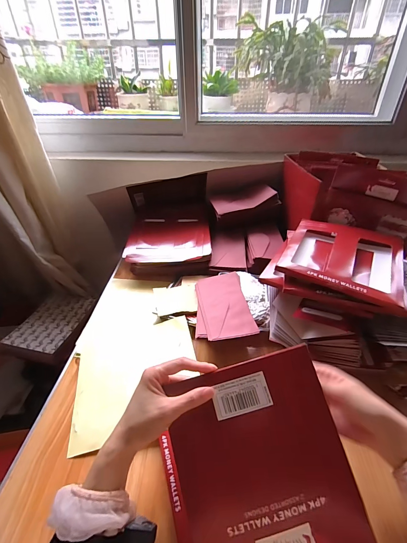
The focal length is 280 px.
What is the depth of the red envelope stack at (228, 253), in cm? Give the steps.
Edge pixels: (229, 230), (229, 271)
Actual size ≈ 11.1 cm
Apparent size = 271 - 230 = 41 px
Distance from the camera = focal length * actual size / apparent size = 280 * 11.1 / 41 = 75.8 cm
